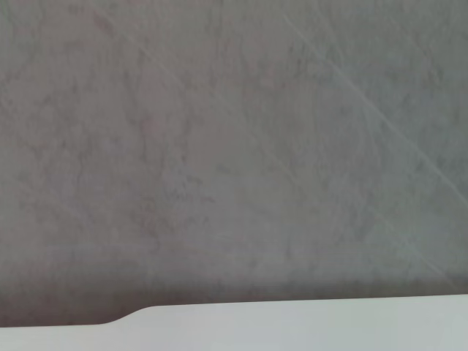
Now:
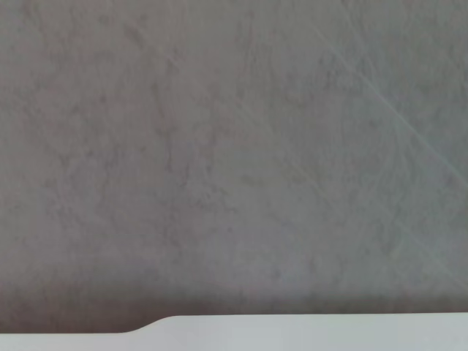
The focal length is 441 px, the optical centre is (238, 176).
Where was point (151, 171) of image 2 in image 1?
[125, 162]
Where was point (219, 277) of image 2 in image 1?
[197, 266]
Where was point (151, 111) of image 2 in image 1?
[123, 101]
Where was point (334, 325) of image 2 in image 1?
[310, 310]
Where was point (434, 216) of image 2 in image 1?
[406, 201]
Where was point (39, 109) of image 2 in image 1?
[10, 100]
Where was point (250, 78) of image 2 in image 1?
[222, 67]
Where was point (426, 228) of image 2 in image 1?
[398, 213]
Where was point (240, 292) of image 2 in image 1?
[219, 280]
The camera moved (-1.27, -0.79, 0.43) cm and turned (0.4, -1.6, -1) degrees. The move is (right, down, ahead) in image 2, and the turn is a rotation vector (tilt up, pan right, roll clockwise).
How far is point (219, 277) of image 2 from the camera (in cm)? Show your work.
Match in image 1: (197, 266)
Lens distortion: small
With the camera's turn undone = (197, 266) rotated by (-0.4, 1.6, 1) degrees = (208, 268)
Parallax in x = 208 − 219 = -11 px
Pixels from centre = 208 − 238 = -30 px
Depth = (focal length × move right − pixels from centre × move ahead) ÷ parallax = (441 × (-1.27) − (-30) × 0.43) ÷ (-11) = (-560.07 − (-12.9)) ÷ (-11) = -547.17 ÷ (-11) = 49.7 cm
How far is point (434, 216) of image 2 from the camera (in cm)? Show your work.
Match in image 1: (406, 201)
Lens distortion: small
With the camera's turn undone = (406, 201) rotated by (-0.4, 1.6, 1) degrees = (420, 207)
Parallax in x = 420 − 434 = -14 px
Pixels from centre = 420 − 238 = 182 px
Depth = (focal length × move right − pixels from centre × move ahead) ÷ parallax = (441 × (-1.27) − 182 × 0.43) ÷ (-14) = (-560.07 − 78.26) ÷ (-14) = -638.33 ÷ (-14) = 45.6 cm
